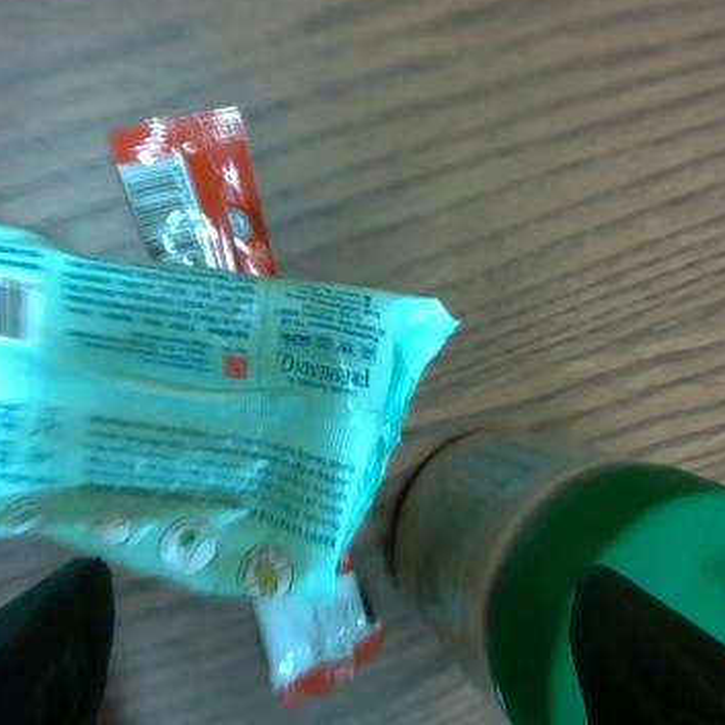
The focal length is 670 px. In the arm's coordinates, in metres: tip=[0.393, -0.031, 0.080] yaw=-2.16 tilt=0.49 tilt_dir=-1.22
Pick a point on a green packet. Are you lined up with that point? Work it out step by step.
Green packet: at (136, 409)
Going straight down, the gripper lands at: (278, 507)
Error right in the image ≈ -0.029 m
Error up in the image ≈ 0.020 m
Image right, in the arm's axes = (cos(yaw), sin(yaw)) = (cos(-2.16), sin(-2.16)) = (-0.556, -0.831)
Image up, in the arm's axes = (-sin(yaw), cos(yaw)) = (0.831, -0.556)
Move = error right × image right + error up × image up = -0.029 × (-0.556, -0.831) + 0.020 × (0.831, -0.556) = (0.033, 0.013) m
Goal = tip + move = (0.393, -0.031) + (0.033, 0.013) = (0.426, -0.018) m
Distance to move = √(0.033² + 0.013²) = 0.035 m
Lined up (within 0.02 m)? 0.035 ≥ 0.02, so no
